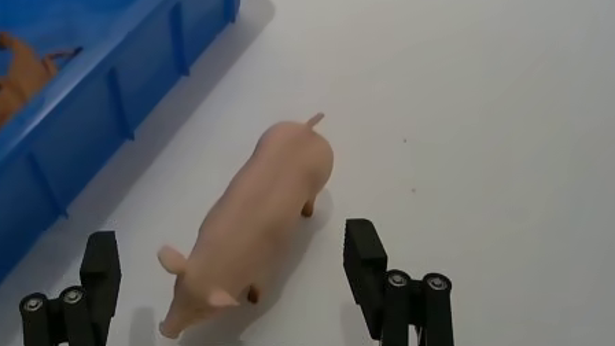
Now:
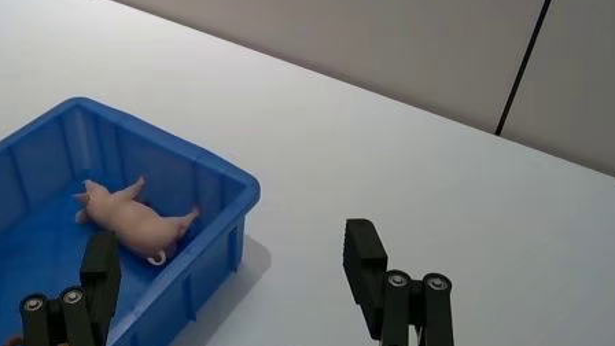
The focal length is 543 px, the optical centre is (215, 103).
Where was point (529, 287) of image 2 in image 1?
[581, 29]
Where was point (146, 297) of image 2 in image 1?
[120, 22]
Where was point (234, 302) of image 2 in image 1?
[233, 57]
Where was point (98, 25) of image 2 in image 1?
out of view
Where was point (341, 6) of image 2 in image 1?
out of view
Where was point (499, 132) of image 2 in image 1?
out of view
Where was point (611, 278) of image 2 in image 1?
out of view
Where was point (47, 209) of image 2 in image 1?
out of view
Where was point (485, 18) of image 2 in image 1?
out of view
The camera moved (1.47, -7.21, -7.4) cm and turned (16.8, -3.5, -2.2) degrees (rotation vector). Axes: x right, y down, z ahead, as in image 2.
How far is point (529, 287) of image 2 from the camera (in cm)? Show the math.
Match in image 1: (581, 29)
Lens distortion: small
Without the rotation = (581, 29) rotated by (-16.8, 3.5, 2.2) degrees = (634, 205)
Disparity in x = 634 - 529 = 105 px
Pixels from centre = 634 - 215 = 419 px
Depth = (focal length * move right - pixels from centre * move ahead) / disparity = (543 * 1.47 - 419 * (-7.4)) / 105 = (798.21 - (-3100.6)) / 105 = 3898.81 / 105 = 37.1 cm
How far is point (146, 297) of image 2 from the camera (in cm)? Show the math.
Match in image 1: (120, 22)
Lens distortion: small
Without the rotation = (120, 22) rotated by (-16.8, 3.5, 2.2) degrees = (154, 179)
Disparity in y = 179 - 297 = -118 px
Pixels from centre = 179 - 103 = 76 px
Depth = (focal length * move down - pixels from centre * move ahead) / disparity = (543 * (-7.21) - 76 * (-7.4)) / (-118) = (-3915.03 - (-562.4)) / (-118) = -3352.63 / (-118) = 28.4 cm
